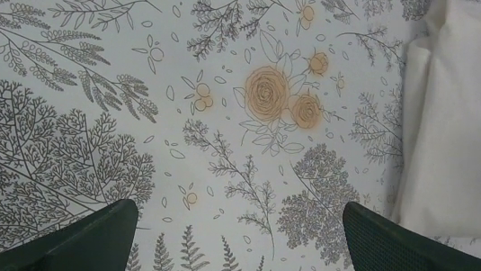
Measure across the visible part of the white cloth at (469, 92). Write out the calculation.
Actual span ≈ 24.6 cm
Edges: (463, 236), (474, 3)
Span in the image = √((474 − 463)² + (236 − 3)²) = 233 px
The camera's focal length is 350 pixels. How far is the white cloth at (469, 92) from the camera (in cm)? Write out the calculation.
Distance = focal length × actual span ÷ span in the image = 350 × 24.6 ÷ 233 = 37.0 cm
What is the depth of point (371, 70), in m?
0.312
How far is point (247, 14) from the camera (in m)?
0.240
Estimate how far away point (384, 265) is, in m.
0.107
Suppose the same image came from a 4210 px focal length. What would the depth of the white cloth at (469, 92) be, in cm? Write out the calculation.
Distance = focal length × actual span ÷ span in the image = 4210 × 24.6 ÷ 233 = 444.5 cm
